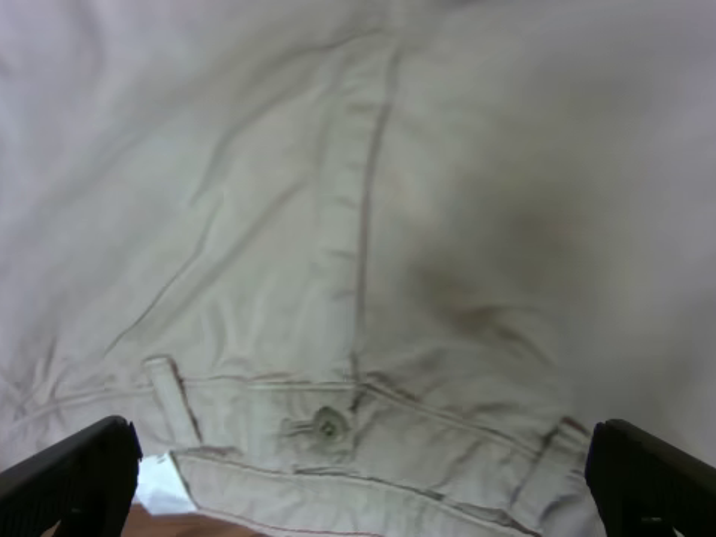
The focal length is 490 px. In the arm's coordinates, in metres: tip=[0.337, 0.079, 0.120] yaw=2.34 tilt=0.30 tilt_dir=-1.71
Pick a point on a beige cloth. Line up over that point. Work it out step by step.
Beige cloth: pixel (325, 218)
Spot straight below the gripper: (418, 290)
Gap right in the picture ~ -0.043 m
Gap up in the picture ~ 0.032 m
Picture right, in the arm's axes = (cos(yaw), sin(yaw)) = (cos(2.34), sin(2.34)) = (-0.696, 0.718)
Picture up, in the arm's axes = (-sin(yaw), cos(yaw)) = (-0.718, -0.696)
Move = gap right * picture right + gap up * picture up = -0.043 * (-0.696, 0.718) + 0.032 * (-0.718, -0.696) = (0.007, -0.053) m
Goal = tip + move = (0.337, 0.079) + (0.007, -0.053) = (0.344, 0.026) m
Length of the move = sqrt(0.007**2 + (-0.053)**2) = 0.053 m
Lined up already (within 0.02 m)? 0.053 >= 0.02, so no
